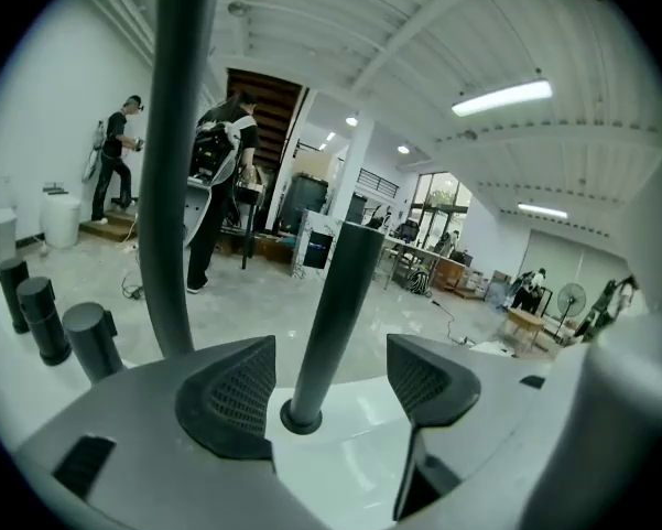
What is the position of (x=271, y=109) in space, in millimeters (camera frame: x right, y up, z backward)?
(-1061, 2746, -2194)

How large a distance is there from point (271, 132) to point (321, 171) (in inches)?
51.78

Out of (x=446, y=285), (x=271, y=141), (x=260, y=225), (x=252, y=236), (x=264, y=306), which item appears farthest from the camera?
(x=446, y=285)

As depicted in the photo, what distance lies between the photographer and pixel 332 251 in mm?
2026

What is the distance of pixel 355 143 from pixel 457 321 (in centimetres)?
299.6

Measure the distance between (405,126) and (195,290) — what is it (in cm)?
371.3

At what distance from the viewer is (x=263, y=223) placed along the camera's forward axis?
238.1 cm

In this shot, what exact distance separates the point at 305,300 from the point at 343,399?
144.3 centimetres

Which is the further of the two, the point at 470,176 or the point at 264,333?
the point at 470,176

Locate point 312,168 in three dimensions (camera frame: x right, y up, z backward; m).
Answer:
(-0.425, 2.190, -3.417)

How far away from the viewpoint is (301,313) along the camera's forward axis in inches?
53.39

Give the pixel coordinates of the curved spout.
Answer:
[174,143]

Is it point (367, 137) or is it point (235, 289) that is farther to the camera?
point (367, 137)

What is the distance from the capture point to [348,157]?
2139mm

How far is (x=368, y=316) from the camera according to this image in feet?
5.253

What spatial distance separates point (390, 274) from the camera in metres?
2.527

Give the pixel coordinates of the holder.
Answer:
(301,415)

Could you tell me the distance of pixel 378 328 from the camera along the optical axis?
56.38 inches

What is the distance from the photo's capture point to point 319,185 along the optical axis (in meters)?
2.393
